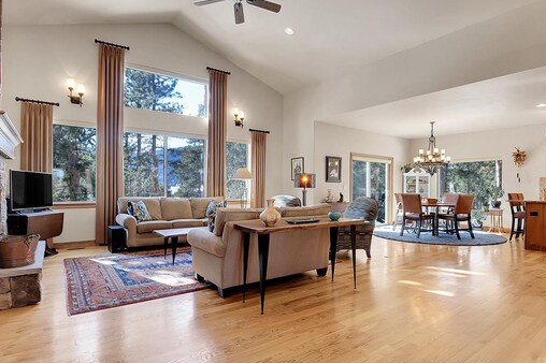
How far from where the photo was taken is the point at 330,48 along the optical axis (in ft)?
20.9

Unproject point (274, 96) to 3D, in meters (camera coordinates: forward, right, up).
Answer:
(8.82, 0.07, 2.29)

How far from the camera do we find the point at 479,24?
4.87 meters

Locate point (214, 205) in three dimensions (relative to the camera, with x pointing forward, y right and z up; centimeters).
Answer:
(666, -117, -50)

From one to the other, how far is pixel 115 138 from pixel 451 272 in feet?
20.5

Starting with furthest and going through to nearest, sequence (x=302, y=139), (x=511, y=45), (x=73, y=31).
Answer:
(x=302, y=139)
(x=73, y=31)
(x=511, y=45)

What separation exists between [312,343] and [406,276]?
7.14 feet

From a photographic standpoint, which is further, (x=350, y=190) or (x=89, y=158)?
(x=350, y=190)

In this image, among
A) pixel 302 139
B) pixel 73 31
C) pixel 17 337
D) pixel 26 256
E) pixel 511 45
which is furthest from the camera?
pixel 302 139

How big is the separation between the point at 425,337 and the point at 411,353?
303mm

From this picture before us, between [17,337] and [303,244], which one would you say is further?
[303,244]

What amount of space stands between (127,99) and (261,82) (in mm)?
3315

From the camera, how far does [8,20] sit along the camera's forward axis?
574 cm

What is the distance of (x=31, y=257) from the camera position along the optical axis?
317cm

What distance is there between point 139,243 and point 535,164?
30.0 feet

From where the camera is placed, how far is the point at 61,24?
624cm

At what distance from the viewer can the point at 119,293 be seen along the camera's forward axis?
336 centimetres

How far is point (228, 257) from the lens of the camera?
3203 millimetres

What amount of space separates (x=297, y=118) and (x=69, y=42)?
4.98 metres

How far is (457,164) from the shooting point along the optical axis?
31.1 ft

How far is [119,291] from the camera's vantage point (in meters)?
3.43

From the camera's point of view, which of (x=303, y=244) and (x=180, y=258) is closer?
(x=303, y=244)

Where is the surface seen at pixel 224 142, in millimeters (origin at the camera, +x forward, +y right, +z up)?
(7761, -1132, 916)
